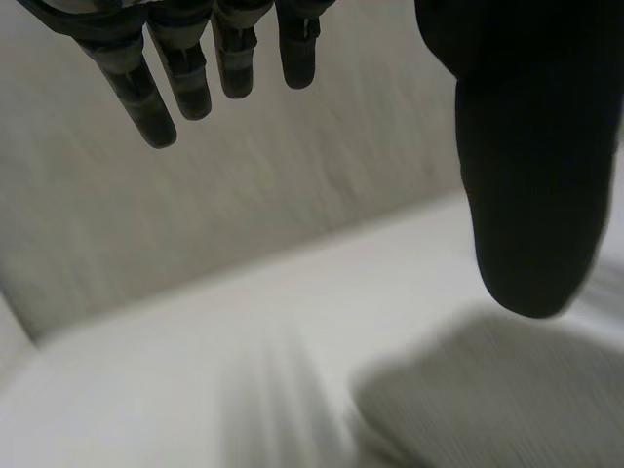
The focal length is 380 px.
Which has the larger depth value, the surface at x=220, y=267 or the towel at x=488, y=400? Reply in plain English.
Of the surface at x=220, y=267 and the towel at x=488, y=400, the one farther from the camera is the surface at x=220, y=267.
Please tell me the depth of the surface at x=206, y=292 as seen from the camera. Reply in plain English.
The distance between the lens and the surface at x=206, y=292 is 26.3 in.
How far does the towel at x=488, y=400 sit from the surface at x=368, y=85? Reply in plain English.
As the crow flies, the surface at x=368, y=85 to the towel at x=488, y=400 is 21.1 in.
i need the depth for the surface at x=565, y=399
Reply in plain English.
The surface at x=565, y=399 sits 12.4 in from the camera.
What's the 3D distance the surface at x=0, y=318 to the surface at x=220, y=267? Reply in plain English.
The surface at x=220, y=267 lies at a distance from the surface at x=0, y=318 of about 13.6 in.
